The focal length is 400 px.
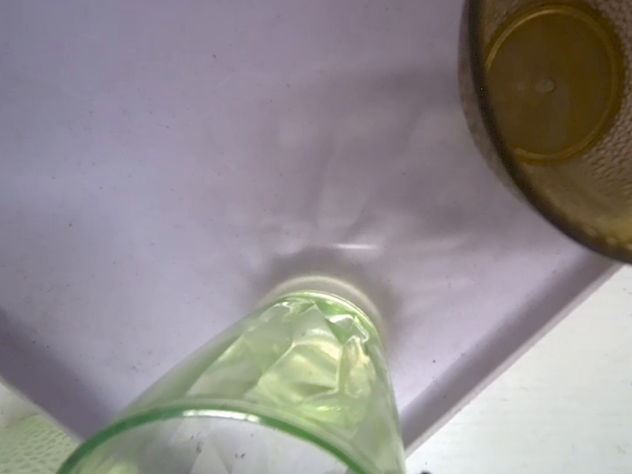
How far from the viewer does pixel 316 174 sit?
0.476 feet

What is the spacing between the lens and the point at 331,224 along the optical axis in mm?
148

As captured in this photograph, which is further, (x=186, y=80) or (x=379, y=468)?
(x=186, y=80)

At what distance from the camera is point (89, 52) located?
0.502 feet

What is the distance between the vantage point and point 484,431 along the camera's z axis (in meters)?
0.153

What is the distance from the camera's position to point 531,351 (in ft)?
0.466

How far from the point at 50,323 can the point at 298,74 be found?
13.0 centimetres

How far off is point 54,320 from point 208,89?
0.103 metres

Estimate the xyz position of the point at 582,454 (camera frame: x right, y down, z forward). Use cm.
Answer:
(11.1, 8.5, 14.5)

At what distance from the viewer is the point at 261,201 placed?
15.1 centimetres

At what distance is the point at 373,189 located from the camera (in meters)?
0.142

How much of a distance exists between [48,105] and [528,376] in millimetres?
193

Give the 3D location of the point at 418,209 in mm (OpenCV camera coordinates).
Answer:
(37, -9, 140)

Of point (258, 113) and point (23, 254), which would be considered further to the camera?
point (23, 254)

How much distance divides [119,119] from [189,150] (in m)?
0.024

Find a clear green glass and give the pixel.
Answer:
(230, 470)

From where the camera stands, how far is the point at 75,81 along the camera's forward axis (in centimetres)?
15.6

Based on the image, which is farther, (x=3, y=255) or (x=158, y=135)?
(x=3, y=255)
